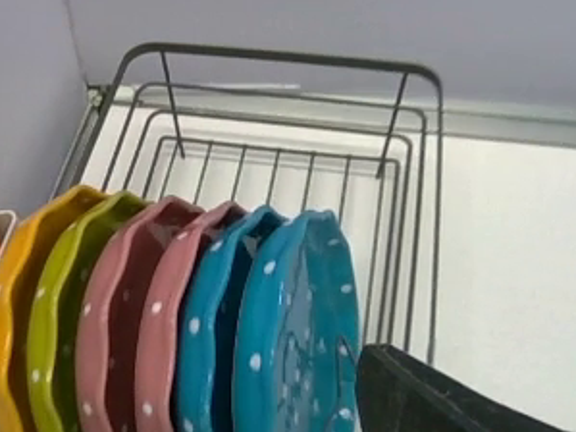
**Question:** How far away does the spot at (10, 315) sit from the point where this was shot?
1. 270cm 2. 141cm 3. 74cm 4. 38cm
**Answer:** 4

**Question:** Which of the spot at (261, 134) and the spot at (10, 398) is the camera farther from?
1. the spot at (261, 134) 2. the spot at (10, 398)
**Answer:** 1

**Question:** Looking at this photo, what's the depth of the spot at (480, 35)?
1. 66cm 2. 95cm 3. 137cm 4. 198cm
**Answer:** 1

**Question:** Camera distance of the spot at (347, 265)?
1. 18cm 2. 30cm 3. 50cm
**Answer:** 3

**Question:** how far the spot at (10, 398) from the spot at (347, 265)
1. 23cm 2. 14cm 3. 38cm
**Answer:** 1

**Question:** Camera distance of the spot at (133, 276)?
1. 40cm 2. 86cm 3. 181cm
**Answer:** 1

